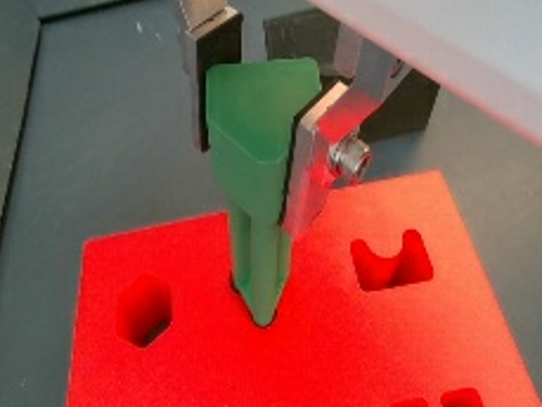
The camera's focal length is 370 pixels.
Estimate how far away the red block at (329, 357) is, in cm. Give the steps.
Actual size ~ 22.8 cm
Endpoints: (74, 357), (519, 357)
Size in the image = 519 - 74 = 445 px
Distance = focal length * actual size / size in the image = 370 * 22.8 / 445 = 19.0 cm
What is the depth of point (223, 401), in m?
0.185
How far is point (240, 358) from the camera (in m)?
0.193
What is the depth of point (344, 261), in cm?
21.1
